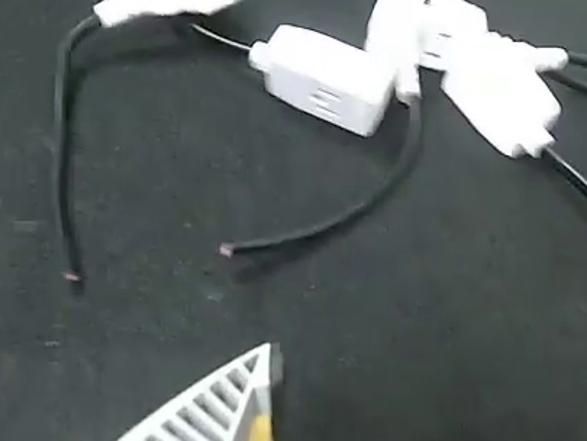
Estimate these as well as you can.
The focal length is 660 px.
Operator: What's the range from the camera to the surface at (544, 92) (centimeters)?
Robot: 28.7 centimeters
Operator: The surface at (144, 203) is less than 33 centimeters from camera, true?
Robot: yes
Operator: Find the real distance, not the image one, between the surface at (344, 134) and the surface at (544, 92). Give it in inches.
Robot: 3.6 inches
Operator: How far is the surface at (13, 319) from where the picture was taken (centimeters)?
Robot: 19.5 centimeters
